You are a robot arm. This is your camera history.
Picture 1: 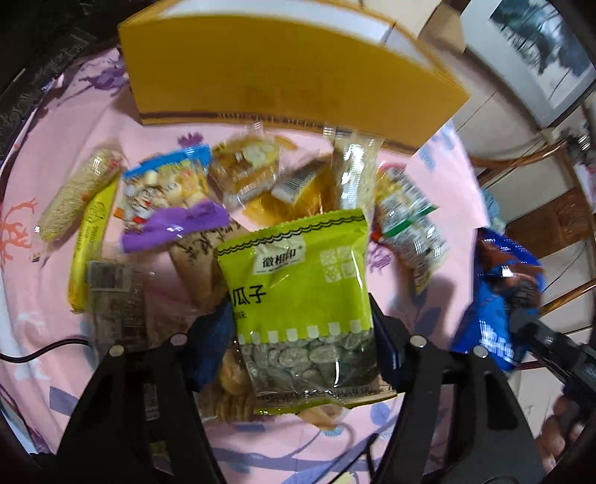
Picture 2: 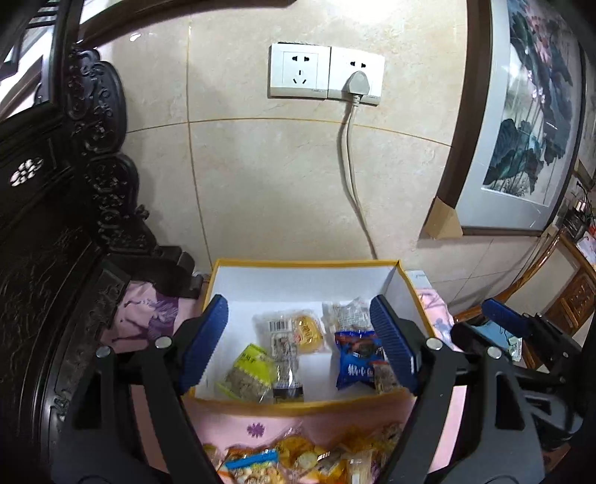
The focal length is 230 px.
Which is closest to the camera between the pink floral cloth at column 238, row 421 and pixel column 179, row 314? pink floral cloth at column 238, row 421
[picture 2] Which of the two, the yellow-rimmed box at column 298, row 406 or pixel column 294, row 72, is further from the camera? pixel column 294, row 72
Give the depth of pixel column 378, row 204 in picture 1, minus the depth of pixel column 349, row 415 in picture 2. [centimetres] -7
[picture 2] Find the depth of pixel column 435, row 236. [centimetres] 43
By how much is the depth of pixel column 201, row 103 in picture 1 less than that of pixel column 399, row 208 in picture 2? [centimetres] 26
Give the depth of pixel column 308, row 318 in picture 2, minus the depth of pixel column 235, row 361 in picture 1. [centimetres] 27
